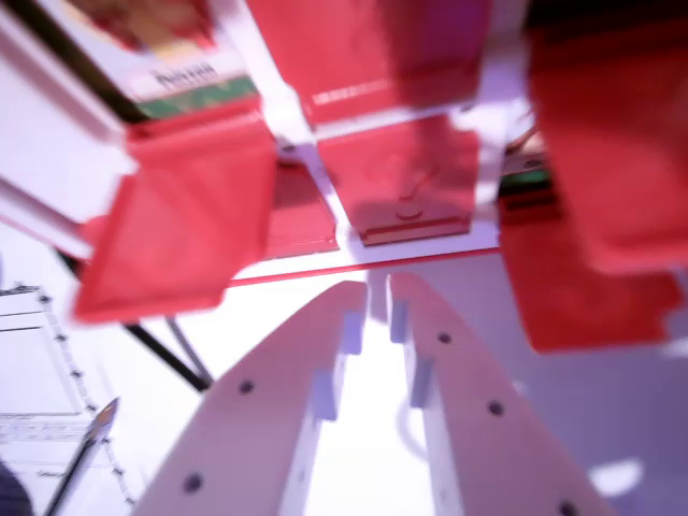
Query: What is the range offset of the dark rod seen at <160, 355> behind the spot at <446, 174>?
Result: roughly 5.4 cm
Query: What is the range offset of the spot at <126, 486> behind the spot at <415, 68>?
Result: roughly 11.2 cm
Query: What is the range offset of the spot at <356, 445> behind the spot at <483, 229>?
Result: roughly 4.5 cm
Query: How far off is the white board seen at <323, 188> from whoever took this picture?
Result: roughly 7.7 cm
Query: What is the depth value of the spot at <318, 202>?
Result: roughly 7.7 cm
Query: What's the depth of the spot at <558, 316> in this frame?
Result: roughly 6.9 cm
